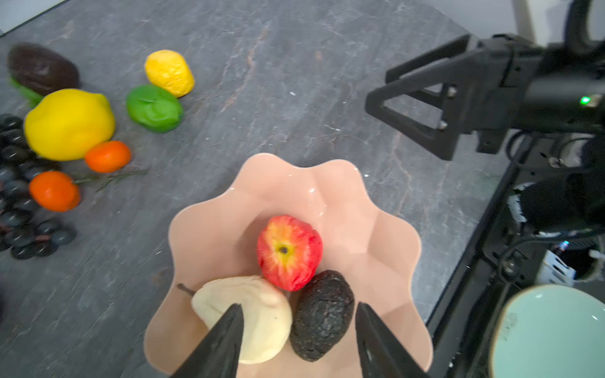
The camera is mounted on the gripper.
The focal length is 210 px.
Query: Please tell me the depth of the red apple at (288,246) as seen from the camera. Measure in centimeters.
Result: 19.6 cm
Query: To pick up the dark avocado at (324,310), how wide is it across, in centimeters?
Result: 5.1 cm
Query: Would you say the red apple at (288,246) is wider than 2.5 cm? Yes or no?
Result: yes
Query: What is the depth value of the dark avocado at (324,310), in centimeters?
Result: 19.3 cm
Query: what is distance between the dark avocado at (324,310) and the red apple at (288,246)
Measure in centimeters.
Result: 6.3 cm
